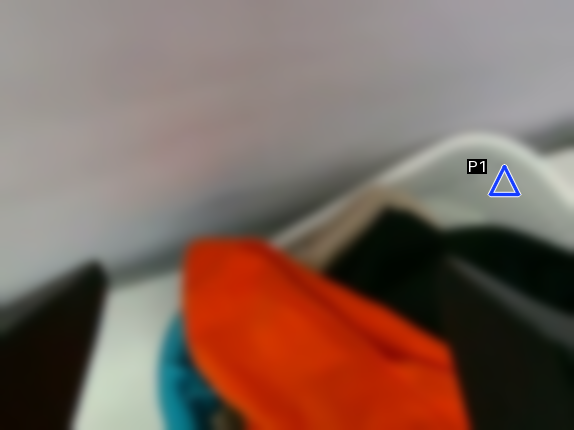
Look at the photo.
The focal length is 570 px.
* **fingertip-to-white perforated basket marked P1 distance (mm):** 394
